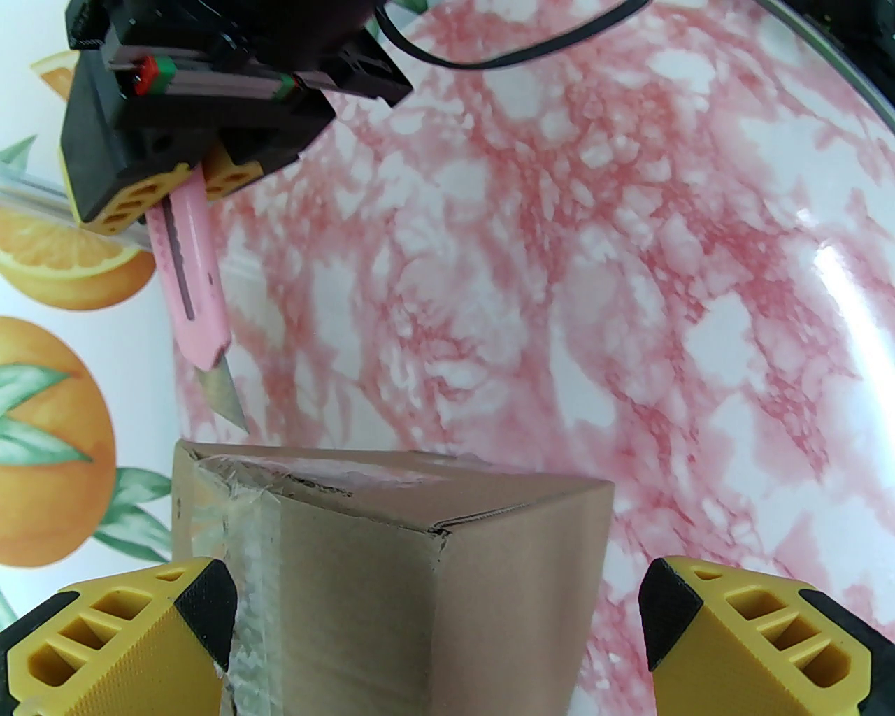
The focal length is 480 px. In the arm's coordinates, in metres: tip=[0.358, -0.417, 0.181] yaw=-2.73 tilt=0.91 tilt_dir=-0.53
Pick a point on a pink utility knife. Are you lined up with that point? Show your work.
Pink utility knife: at (193, 295)
Going straight down, the gripper lands at: (597, 508)
Offset right in the picture ~ -0.065 m
Offset up in the picture ~ 0.071 m
Picture right, in the arm's axes = (cos(yaw), sin(yaw)) = (cos(-2.73), sin(-2.73)) = (-0.916, -0.400)
Picture up, in the arm's axes = (-sin(yaw), cos(yaw)) = (0.400, -0.916)
Move = offset right * picture right + offset up * picture up = -0.065 * (-0.916, -0.400) + 0.071 * (0.400, -0.916) = (0.088, -0.039) m
Goal = tip + move = (0.358, -0.417) + (0.088, -0.039) = (0.446, -0.456) m
Distance to move = sqrt(0.088**2 + (-0.039)**2) = 0.096 m
Lined up (within 0.02 m)? 0.096 >= 0.02, so no
